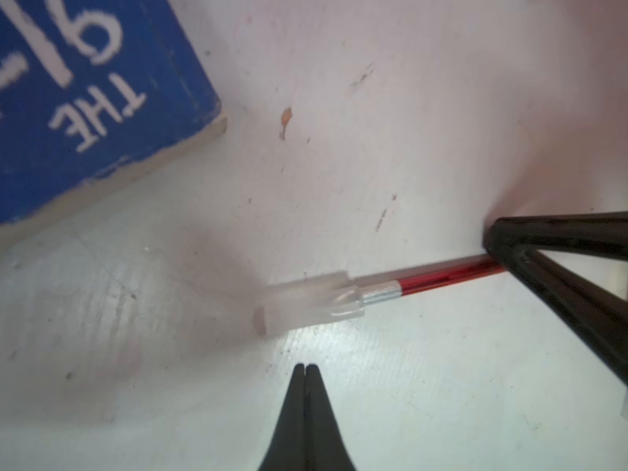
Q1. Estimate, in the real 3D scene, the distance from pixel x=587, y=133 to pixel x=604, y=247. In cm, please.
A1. 8.6 cm

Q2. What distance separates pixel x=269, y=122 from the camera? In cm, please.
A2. 9.2 cm

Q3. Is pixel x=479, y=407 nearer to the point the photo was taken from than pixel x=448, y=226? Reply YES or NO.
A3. NO

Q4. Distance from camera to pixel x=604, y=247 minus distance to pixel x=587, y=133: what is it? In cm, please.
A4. -4.7 cm

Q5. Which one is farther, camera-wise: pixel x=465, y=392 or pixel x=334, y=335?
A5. pixel x=465, y=392

